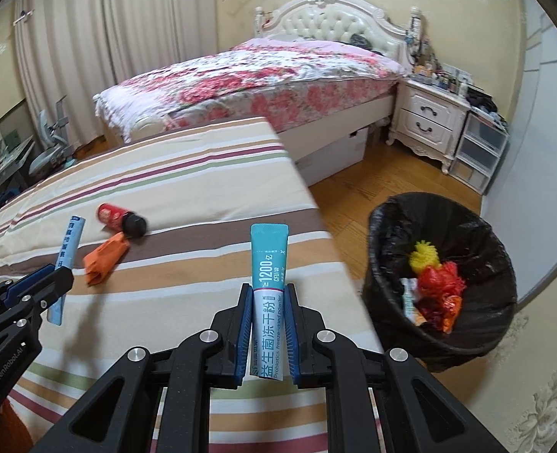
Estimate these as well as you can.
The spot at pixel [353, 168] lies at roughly 1391 millimeters from the camera.
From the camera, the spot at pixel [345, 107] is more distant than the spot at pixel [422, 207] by 690 millimeters.
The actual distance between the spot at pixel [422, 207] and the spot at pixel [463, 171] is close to 1494 millimeters.
